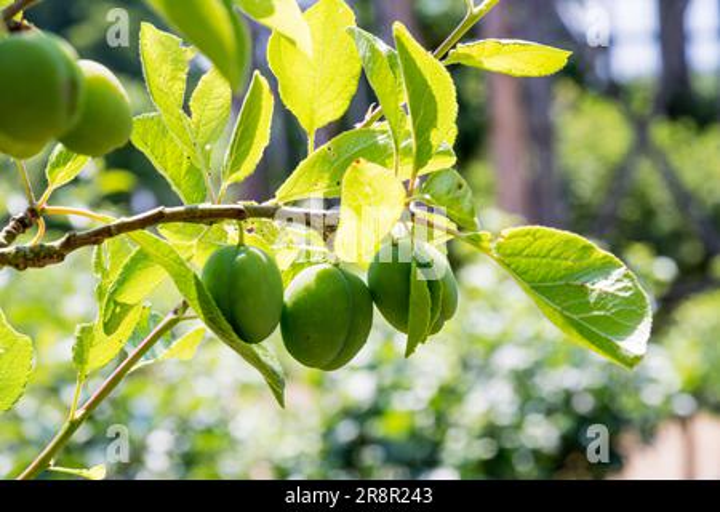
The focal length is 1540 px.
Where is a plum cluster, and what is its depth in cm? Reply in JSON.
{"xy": [327, 300], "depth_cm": 54.3}
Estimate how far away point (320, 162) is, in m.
0.571
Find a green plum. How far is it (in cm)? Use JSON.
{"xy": [327, 317], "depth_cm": 54.2}
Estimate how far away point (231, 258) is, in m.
0.540
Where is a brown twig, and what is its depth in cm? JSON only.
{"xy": [101, 396], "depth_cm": 61.7}
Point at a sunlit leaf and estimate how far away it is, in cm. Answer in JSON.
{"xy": [212, 311], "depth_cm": 50.9}
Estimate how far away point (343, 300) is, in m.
0.547
